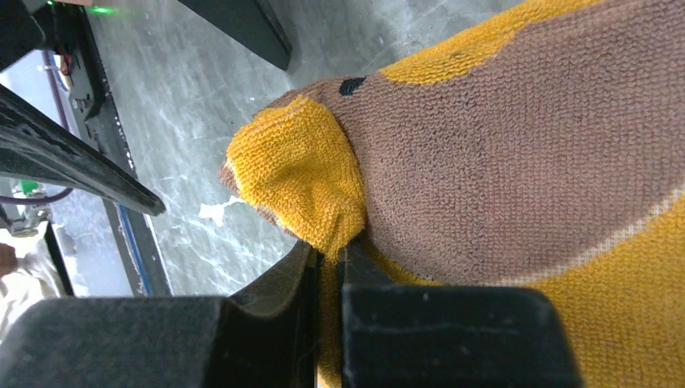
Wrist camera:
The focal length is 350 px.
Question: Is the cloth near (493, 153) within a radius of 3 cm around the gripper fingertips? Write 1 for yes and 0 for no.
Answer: 0

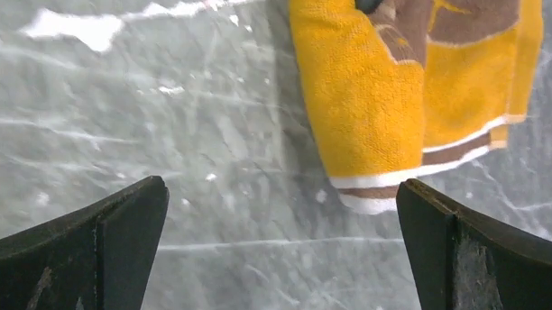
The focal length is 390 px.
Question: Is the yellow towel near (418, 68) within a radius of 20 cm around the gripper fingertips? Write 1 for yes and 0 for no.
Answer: 1

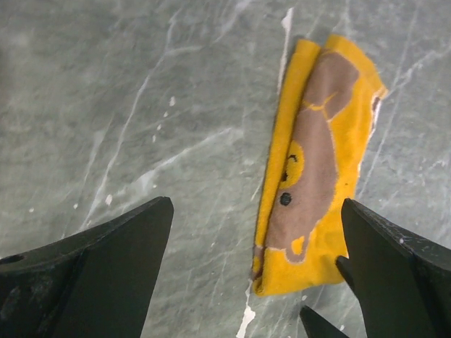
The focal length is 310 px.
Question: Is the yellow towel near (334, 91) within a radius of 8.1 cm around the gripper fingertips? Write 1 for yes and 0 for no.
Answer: 0

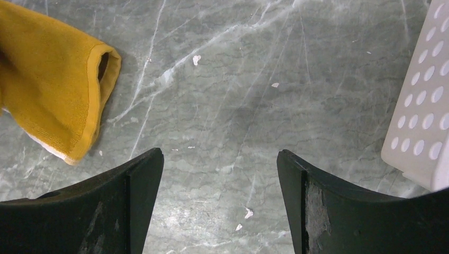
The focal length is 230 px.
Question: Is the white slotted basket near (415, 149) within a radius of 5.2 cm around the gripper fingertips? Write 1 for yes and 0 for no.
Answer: 0

